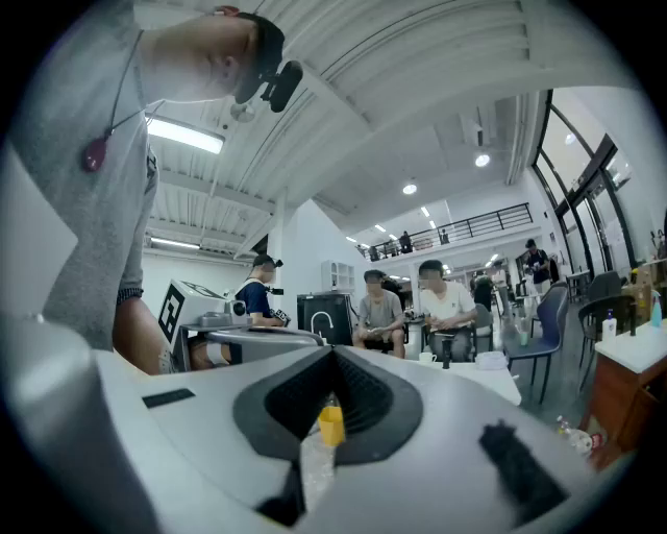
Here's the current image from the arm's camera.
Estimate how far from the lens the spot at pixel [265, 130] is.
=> 120 cm
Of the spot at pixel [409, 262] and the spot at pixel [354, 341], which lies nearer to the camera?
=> the spot at pixel [354, 341]
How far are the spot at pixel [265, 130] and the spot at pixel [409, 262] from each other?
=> 637 cm
